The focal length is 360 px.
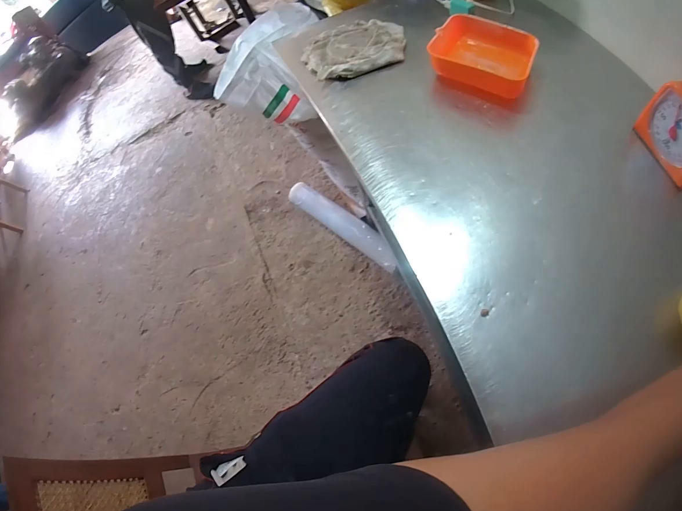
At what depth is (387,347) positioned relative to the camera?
62.1 centimetres

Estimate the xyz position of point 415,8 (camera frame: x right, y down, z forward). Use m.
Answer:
(0.179, -0.517, 0.612)

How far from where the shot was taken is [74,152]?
2.050 metres

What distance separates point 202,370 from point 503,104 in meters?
1.188

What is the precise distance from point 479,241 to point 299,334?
2.954ft

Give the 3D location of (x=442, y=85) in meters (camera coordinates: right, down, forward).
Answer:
(0.160, -0.252, 0.478)

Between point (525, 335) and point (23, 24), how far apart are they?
443.6 centimetres

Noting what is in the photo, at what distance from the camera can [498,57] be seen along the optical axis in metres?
0.467

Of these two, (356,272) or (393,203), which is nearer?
(393,203)

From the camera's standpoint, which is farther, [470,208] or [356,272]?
[356,272]

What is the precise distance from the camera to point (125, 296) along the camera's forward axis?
4.454 feet

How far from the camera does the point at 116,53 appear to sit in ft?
9.073

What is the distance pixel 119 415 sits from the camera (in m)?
1.110

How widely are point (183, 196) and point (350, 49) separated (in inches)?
49.49

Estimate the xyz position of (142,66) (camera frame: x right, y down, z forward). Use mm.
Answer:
(-1647, -1665, 2408)

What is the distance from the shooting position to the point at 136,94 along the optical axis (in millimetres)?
2182

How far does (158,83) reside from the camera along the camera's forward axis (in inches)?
85.32

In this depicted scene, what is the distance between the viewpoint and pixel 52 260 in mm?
1555

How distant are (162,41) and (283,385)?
6.195 ft

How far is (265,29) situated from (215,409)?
120.9 cm
